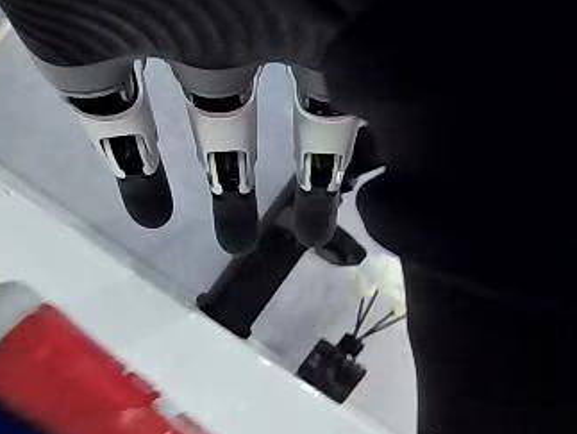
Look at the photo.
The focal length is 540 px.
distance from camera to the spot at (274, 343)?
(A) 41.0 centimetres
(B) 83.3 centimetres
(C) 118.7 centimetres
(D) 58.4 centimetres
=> (D)
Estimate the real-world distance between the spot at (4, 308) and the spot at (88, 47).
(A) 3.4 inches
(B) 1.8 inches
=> (B)
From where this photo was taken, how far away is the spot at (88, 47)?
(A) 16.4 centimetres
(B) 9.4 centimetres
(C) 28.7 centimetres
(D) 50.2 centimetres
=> (B)
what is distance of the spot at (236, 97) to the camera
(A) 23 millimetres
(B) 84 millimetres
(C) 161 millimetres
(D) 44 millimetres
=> (C)
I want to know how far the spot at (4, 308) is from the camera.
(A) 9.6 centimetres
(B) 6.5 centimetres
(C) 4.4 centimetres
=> (A)
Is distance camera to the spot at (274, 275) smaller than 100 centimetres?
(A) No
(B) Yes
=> (B)
